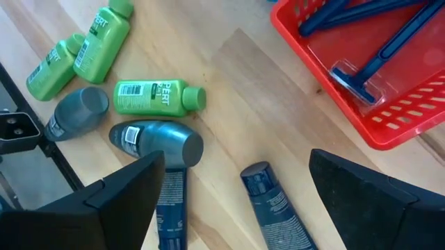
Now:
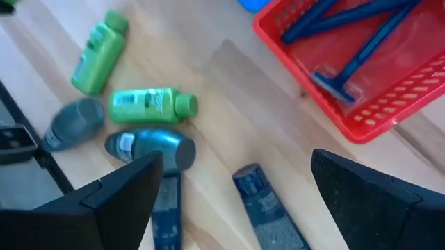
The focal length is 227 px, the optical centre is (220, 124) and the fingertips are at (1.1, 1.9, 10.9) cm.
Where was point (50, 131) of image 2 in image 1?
[53, 119]
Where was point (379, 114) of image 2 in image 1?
[403, 118]
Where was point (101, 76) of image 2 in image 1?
[105, 64]
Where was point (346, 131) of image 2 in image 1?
[365, 134]
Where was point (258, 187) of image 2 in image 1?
[267, 187]
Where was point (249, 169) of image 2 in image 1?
[259, 167]
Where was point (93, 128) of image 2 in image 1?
[97, 119]
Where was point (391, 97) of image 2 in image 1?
[417, 99]
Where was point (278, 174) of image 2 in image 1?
[288, 173]
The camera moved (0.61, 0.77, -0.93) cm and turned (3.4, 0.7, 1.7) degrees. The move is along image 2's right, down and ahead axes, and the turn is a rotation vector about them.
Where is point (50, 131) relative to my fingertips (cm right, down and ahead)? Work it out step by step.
Same point in image 1: (53, 119)
Lens distortion: small
Corrected for the turn = (53, 119) rotated by (-3.4, -0.7, -1.7) degrees = (49, 138)
Parallax in y = 138 - 131 = 7 px, too small to triangulate
Depth by eye: about 25.7 cm
Right of the camera: about -19.6 cm
Down from the camera: about 0.8 cm
Offset = (right, down, depth) - fingertips = (-19.6, 0.8, 25.7) - (1.1, 1.9, 10.9) = (-20.7, -1.1, 14.8) cm
Between the fingers? no
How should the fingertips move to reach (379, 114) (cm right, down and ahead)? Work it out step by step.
Same point in image 1: (403, 118)
Lens distortion: small
Corrected for the turn = (403, 118) rotated by (-3.4, -0.7, -1.7) degrees = (398, 126)
Parallax in x = 398 - 379 = 19 px
Pixels from centre = 398 - 220 = 178 px
Depth = (focal length * move right - pixels from centre * move ahead) / parallax = (227 * 0.61 - 178 * (-0.93)) / 19 = (138.47 - (-165.54)) / 19 = 304.01 / 19 = 16.0 cm
Right of the camera: about 11.4 cm
Down from the camera: about -0.7 cm
Offset = (right, down, depth) - fingertips = (11.4, -0.7, 16.0) - (1.1, 1.9, 10.9) = (10.3, -2.6, 5.1) cm
Between the fingers? no
